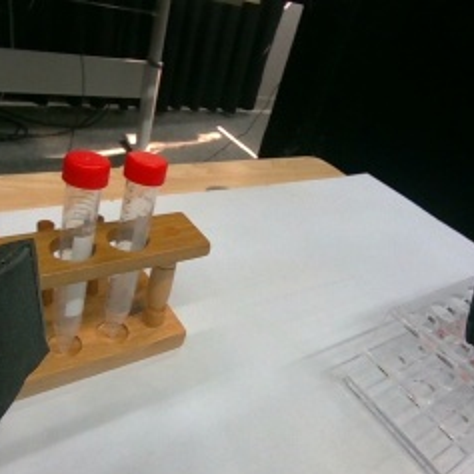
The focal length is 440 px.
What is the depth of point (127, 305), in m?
0.254
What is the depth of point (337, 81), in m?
1.451
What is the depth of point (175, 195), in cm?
45.9
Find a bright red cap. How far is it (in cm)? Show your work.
Location: (85, 175)
Edge pixels: (65, 170), (109, 170)
Size in pixels = 109 - 65 = 44 px
True size ≈ 1.9 cm
Distance from the camera = focal length · true size / size in pixels = 440 · 1.9 / 44 = 19.0 cm
